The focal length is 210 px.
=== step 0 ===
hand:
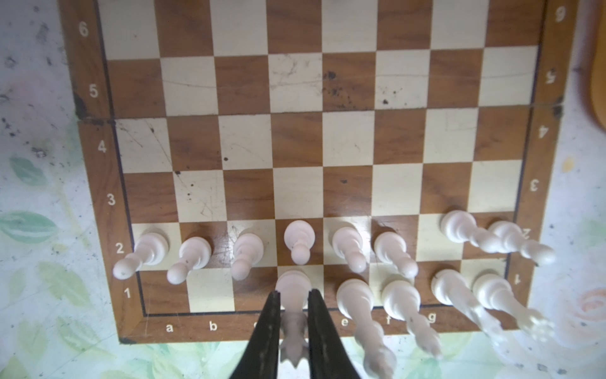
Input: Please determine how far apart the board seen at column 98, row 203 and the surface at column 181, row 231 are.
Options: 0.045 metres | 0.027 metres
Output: 0.045 metres
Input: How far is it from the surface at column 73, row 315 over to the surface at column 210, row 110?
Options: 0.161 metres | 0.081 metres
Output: 0.161 metres
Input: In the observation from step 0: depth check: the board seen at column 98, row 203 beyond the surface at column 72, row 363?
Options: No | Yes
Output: No
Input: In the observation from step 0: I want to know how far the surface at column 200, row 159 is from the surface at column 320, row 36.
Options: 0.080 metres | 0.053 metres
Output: 0.080 metres
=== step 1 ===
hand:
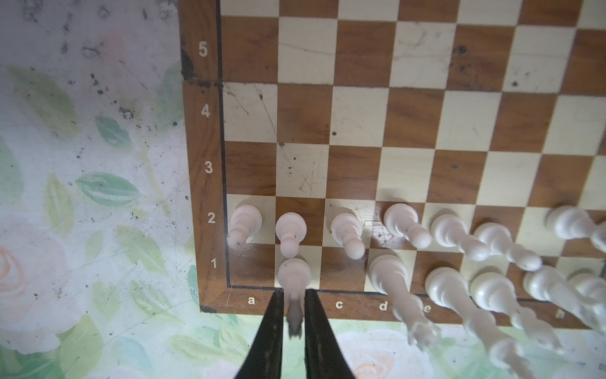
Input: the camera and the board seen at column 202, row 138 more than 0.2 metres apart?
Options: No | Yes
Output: No
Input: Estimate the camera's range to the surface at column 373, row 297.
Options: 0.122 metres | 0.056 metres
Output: 0.122 metres
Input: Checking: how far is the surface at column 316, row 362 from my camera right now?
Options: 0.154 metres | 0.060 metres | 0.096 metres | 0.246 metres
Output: 0.060 metres
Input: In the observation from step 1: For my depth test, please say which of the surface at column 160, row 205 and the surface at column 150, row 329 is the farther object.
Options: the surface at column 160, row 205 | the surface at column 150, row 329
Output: the surface at column 150, row 329
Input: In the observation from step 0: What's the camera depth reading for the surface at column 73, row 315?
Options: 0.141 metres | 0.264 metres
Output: 0.141 metres
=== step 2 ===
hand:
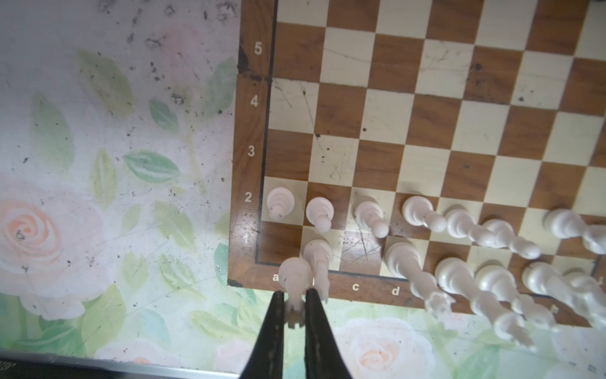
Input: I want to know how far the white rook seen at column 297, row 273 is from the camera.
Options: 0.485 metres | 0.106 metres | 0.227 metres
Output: 0.106 metres
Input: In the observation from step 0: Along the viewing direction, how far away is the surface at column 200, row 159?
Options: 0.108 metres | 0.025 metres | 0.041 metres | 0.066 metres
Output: 0.108 metres
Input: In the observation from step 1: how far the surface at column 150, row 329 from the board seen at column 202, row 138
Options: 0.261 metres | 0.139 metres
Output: 0.139 metres
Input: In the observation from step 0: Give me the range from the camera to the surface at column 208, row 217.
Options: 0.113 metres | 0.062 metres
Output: 0.113 metres
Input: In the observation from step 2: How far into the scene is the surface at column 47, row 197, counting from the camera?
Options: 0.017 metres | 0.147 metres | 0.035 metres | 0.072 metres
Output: 0.147 metres
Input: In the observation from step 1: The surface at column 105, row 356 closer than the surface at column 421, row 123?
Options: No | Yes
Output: No
